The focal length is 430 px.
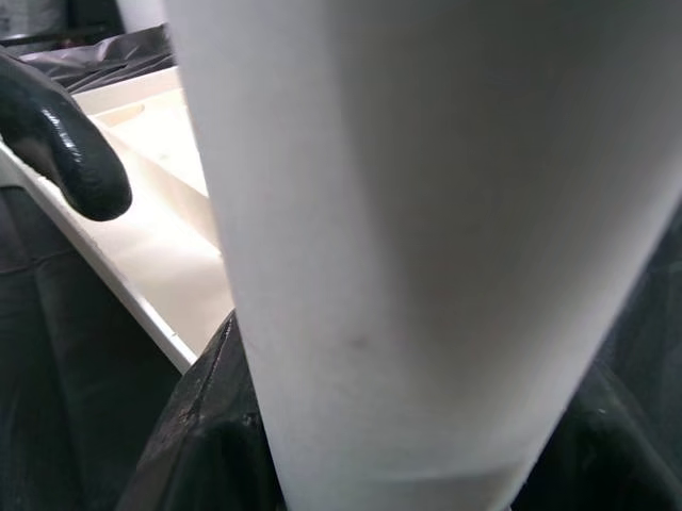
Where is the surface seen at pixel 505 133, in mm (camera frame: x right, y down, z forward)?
(16, -11, 42)

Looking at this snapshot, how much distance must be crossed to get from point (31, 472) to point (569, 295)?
0.183m

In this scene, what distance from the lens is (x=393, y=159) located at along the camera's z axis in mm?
44

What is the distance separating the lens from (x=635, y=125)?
43mm

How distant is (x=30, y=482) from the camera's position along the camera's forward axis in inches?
5.81

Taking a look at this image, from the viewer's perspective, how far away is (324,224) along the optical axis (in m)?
0.049

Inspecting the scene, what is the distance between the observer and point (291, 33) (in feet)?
0.136

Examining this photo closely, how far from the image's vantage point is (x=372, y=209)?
46 mm

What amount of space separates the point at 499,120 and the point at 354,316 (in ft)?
0.089

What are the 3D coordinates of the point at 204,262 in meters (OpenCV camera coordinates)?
(-0.077, 0.007, 0.242)

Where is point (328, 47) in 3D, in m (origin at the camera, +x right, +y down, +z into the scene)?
(-0.001, -0.019, 0.041)

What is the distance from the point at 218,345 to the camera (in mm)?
69

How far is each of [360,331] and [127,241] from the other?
23.9cm

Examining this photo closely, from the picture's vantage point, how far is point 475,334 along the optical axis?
0.053 m

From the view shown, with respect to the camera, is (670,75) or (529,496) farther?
(529,496)

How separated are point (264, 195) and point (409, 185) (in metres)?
0.017

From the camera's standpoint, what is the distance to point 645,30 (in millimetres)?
38

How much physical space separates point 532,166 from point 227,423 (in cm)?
4.9
